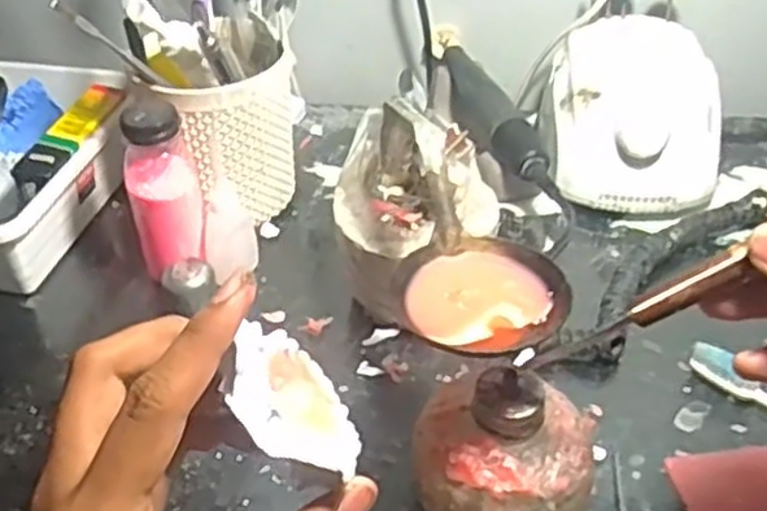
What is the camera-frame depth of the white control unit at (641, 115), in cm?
56.2
